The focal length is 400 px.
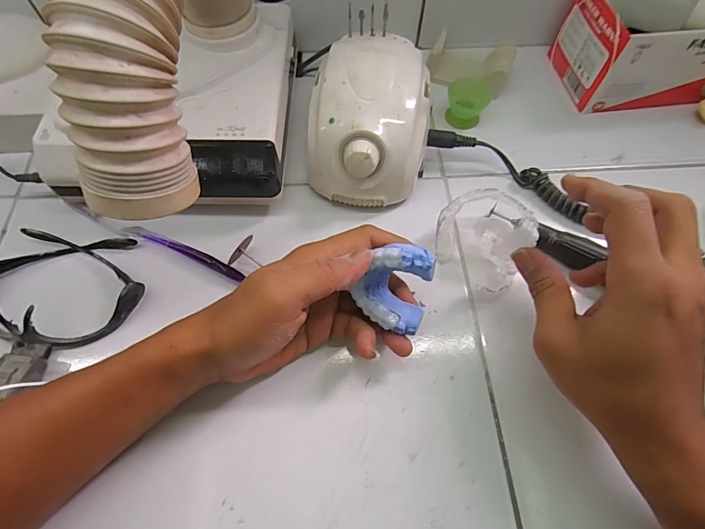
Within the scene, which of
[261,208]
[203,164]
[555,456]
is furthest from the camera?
[261,208]

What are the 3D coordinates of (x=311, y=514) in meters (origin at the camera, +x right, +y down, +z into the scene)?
(-0.027, 0.163, 0.257)

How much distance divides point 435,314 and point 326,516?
162 millimetres

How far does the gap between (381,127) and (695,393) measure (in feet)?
0.86

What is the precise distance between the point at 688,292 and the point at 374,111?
23.8 cm

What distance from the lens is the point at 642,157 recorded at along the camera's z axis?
39.3 centimetres

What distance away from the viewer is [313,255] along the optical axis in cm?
26.0

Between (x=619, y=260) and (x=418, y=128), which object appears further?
(x=418, y=128)

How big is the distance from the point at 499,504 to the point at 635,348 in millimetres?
138

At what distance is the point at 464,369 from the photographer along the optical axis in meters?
0.30

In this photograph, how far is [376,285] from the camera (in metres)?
0.28

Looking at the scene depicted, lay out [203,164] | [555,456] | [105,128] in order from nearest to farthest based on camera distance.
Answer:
1. [105,128]
2. [555,456]
3. [203,164]

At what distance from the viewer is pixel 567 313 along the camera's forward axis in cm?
24.0

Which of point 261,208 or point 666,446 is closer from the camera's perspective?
point 666,446

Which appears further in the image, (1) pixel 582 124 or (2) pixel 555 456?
(1) pixel 582 124

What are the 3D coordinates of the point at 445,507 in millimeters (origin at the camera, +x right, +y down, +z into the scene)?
(61, 159, 259)

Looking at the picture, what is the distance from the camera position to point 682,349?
201 mm

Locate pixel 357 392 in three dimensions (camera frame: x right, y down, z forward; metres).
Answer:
(0.004, 0.094, 0.290)

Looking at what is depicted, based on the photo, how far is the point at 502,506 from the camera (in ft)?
0.86

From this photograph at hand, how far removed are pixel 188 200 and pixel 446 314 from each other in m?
0.21

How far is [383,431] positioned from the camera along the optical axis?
0.28m

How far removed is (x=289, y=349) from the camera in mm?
286
